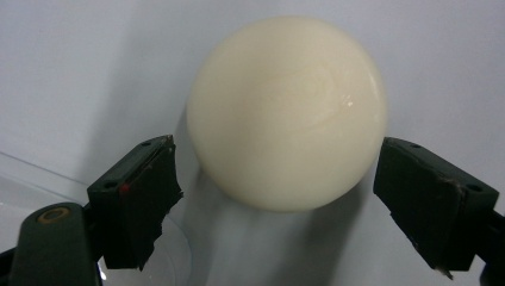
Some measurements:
> How far is the cream-white ball from me, looking through this camera (centimetres)?
The camera is 7.9 centimetres from the cream-white ball.
> The cream-white ball width (centimetres)?
It measures about 6.2 centimetres.
